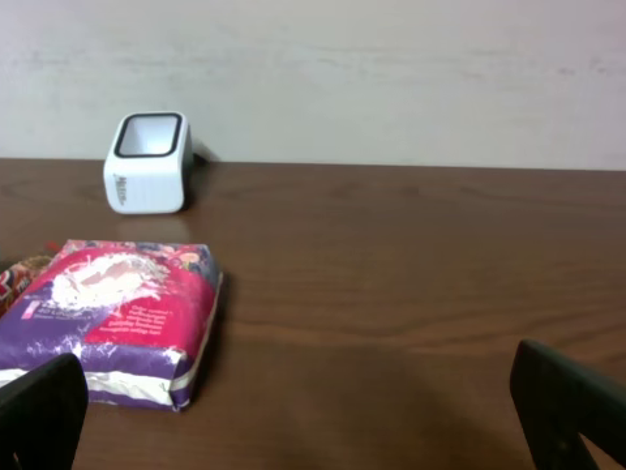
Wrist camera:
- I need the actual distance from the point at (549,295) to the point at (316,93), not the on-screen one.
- About 36.1 centimetres
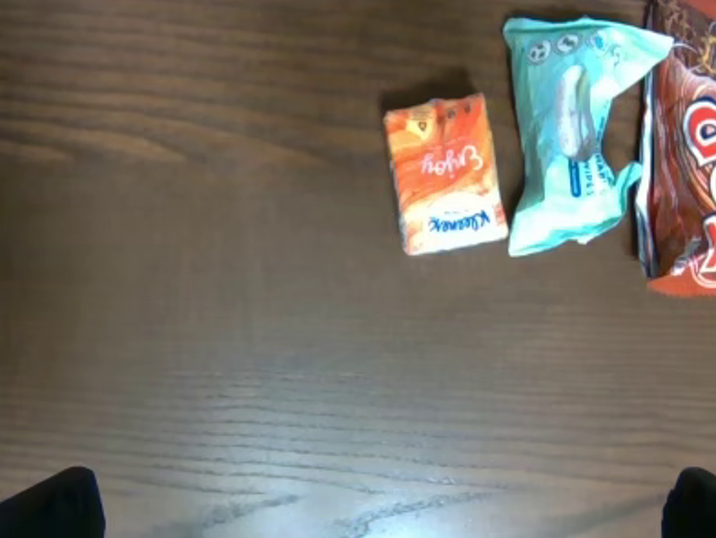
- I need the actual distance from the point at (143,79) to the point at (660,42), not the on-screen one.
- About 26.5 centimetres
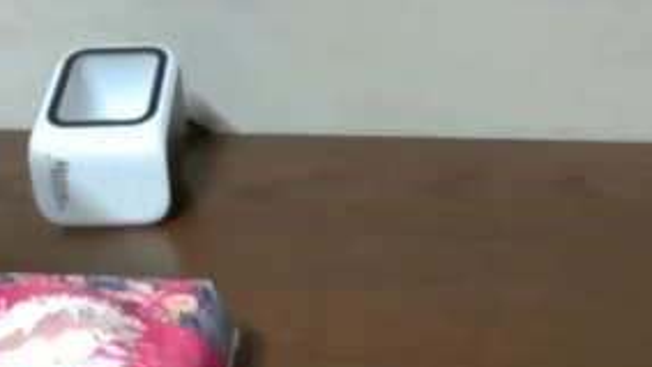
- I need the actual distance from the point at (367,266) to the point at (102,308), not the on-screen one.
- About 17.8 centimetres
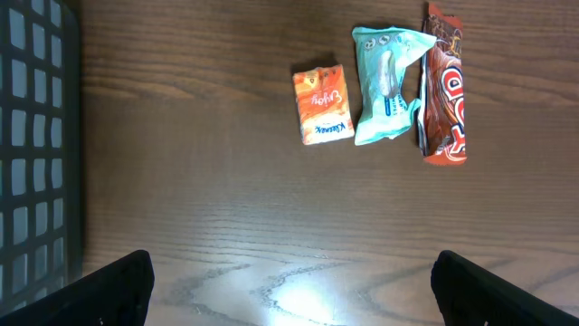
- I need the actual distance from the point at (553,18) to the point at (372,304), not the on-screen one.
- About 38.9 centimetres
